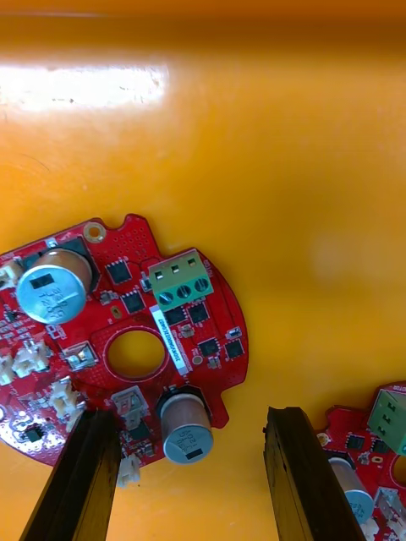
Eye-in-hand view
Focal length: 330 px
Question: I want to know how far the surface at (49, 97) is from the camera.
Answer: approx. 8.7 centimetres

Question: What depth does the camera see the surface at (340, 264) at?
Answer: approx. 10.5 centimetres

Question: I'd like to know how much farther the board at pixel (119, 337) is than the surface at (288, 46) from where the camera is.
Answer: approx. 2.8 centimetres

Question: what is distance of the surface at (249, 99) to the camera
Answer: approx. 8.8 centimetres

